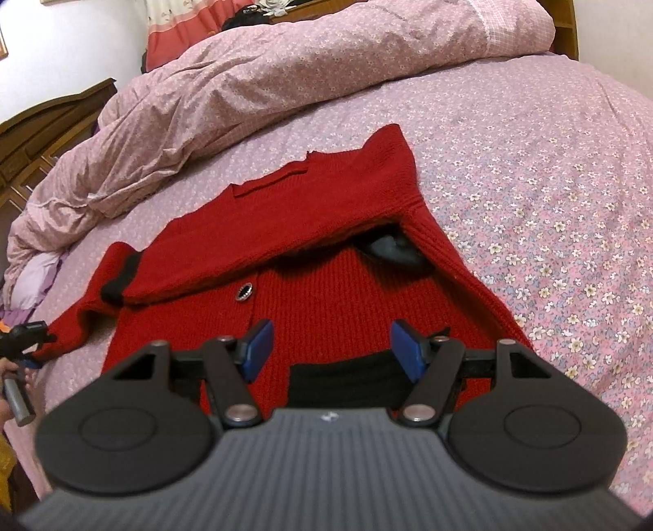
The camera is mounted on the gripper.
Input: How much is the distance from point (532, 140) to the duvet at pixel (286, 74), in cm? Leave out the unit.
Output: 48.1
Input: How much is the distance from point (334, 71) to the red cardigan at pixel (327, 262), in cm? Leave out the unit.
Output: 47.7
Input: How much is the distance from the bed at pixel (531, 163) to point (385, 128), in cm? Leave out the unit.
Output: 18.5
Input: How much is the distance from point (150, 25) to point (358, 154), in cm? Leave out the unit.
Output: 272.6
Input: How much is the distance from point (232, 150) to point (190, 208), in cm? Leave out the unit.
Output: 18.7
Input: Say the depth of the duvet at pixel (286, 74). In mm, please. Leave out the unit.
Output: 550
